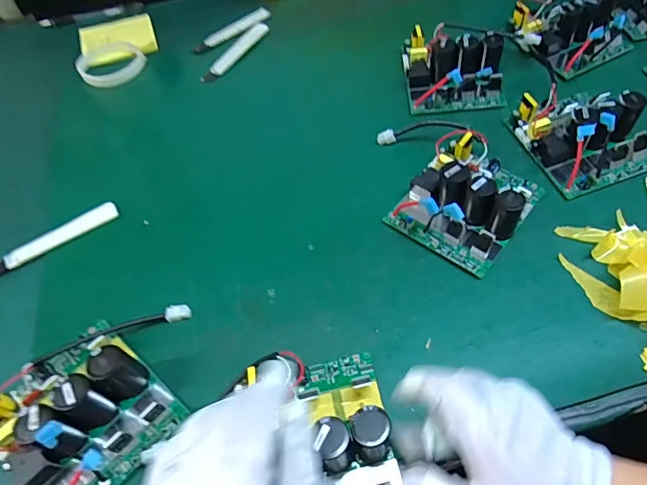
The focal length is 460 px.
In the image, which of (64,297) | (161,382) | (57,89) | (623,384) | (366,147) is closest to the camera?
(623,384)

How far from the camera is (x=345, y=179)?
542mm

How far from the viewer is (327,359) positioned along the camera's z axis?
422 millimetres

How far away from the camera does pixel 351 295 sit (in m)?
0.456

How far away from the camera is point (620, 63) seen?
1.963 feet

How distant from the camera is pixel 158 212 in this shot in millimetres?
547

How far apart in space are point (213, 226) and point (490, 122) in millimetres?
356

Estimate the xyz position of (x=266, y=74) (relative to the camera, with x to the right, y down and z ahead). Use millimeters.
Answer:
(-79, -242, 682)

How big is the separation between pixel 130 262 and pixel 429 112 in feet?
1.288

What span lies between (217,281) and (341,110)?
0.288 metres

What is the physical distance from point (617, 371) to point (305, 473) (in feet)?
0.938

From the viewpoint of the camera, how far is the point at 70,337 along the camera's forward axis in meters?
0.466

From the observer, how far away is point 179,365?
1.437ft

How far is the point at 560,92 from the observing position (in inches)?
22.80

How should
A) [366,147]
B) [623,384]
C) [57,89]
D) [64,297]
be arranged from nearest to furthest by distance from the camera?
[623,384]
[64,297]
[366,147]
[57,89]

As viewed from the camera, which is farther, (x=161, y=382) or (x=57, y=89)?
(x=57, y=89)

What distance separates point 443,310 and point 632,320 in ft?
0.564

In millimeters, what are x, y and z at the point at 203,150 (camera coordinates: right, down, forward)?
(-148, -115, 599)

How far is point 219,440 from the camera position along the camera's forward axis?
0.267 meters

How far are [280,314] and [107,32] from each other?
57.3 cm

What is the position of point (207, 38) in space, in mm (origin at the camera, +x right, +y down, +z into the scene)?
(-168, -302, 710)

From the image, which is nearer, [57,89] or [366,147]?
[366,147]

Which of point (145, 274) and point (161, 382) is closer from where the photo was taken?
point (161, 382)
